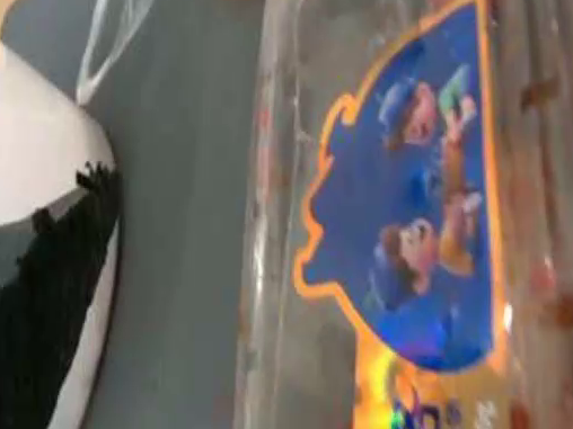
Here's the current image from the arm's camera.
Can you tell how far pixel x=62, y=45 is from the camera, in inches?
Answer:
17
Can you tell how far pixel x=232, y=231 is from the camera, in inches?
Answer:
9
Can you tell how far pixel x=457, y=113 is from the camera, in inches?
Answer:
5
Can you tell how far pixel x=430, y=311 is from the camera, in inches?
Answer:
5
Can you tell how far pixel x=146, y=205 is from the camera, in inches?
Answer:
11
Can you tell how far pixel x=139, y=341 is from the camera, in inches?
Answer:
10
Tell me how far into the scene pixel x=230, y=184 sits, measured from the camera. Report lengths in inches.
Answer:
9
